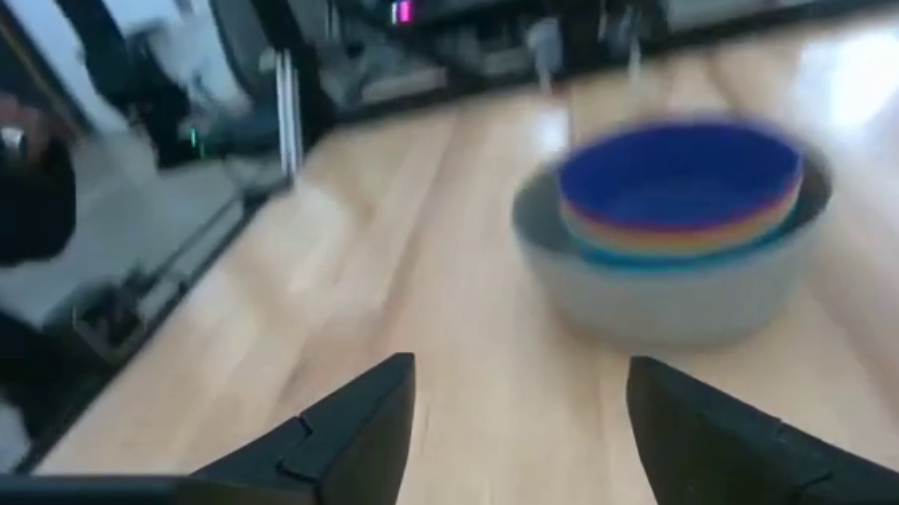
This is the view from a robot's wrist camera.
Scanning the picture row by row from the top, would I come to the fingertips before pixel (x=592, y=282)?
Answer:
No.
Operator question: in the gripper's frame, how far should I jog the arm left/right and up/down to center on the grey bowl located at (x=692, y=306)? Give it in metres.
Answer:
The sideways and vertical offset from the gripper's axis to the grey bowl located at (x=692, y=306) is 0.086 meters to the right and 0.038 meters down.
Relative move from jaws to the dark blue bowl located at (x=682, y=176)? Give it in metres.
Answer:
Looks like 0.108 meters to the right, 0.007 meters up and 0.217 meters forward.
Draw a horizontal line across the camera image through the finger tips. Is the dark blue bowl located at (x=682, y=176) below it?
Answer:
No.
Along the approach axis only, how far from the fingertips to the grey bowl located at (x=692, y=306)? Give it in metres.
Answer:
0.125 meters from the fingertips.
